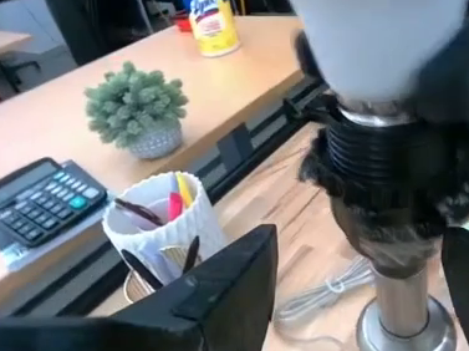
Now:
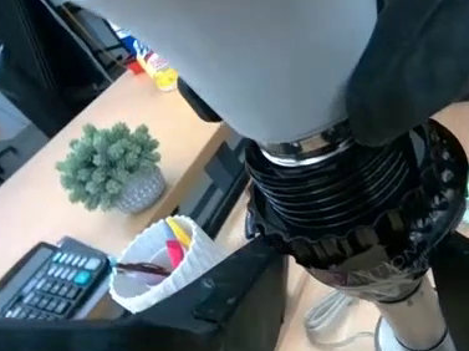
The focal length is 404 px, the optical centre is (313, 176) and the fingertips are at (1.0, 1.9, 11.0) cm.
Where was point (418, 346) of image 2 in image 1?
[398, 331]
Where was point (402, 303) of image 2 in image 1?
[402, 281]
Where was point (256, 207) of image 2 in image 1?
[318, 153]
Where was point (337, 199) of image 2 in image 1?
[387, 161]
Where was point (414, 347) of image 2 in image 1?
[395, 332]
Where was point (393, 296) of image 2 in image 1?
[402, 266]
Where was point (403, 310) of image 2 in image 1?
[400, 289]
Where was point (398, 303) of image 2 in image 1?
[399, 280]
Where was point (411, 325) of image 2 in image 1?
[399, 308]
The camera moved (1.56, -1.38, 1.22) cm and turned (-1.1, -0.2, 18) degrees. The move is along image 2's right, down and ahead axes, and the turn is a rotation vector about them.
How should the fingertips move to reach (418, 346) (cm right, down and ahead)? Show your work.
Same point in image 1: (398, 331)
Lens distortion: small
Corrected for the turn = (398, 331) rotated by (1.1, 0.2, -18) degrees = (441, 289)
Disparity in y = 289 − 346 = -57 px
Pixels from centre = 289 − 176 = 113 px
Depth = (focal length × move down − pixels from centre × move ahead) ÷ disparity = (404 × (-1.38) − 113 × 1.22) ÷ (-57) = (-557.52 − 137.86) ÷ (-57) = -695.38 ÷ (-57) = 12.2 cm
Right of the camera = (x − centre x) × depth ÷ focal length = (418 − 313) × 12.2 ÷ 404 = 3.2 cm
Down from the camera = (y − centre y) × depth ÷ focal length = (346 − 176) × 12.2 ÷ 404 = 5.1 cm
From the fingertips = (right, down, depth) − fingertips = (3.2, 5.1, 12.2) − (1.0, 1.9, 11.0) = (2.2, 3.2, 1.2) cm
Between the fingers? no
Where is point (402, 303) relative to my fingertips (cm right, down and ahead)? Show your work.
Same point in image 1: (402, 281)
Lens distortion: small
Corrected for the turn = (402, 281) rotated by (1.1, 0.2, -18) degrees = (430, 240)
Disparity in y = 240 − 303 = -63 px
Pixels from centre = 240 − 176 = 64 px
Depth = (focal length × move down − pixels from centre × move ahead) ÷ disparity = (404 × (-1.38) − 64 × 1.22) ÷ (-63) = (-557.52 − 78.08) ÷ (-63) = -635.6 ÷ (-63) = 10.1 cm
Right of the camera = (x − centre x) × depth ÷ focal length = (402 − 313) × 10.1 ÷ 404 = 2.2 cm
Down from the camera = (y − centre y) × depth ÷ focal length = (303 − 176) × 10.1 ÷ 404 = 3.2 cm
From the fingertips = (right, down, depth) − fingertips = (2.2, 3.2, 10.1) − (1.0, 1.9, 11.0) = (1.2, 1.3, -0.9) cm
Between the fingers? yes
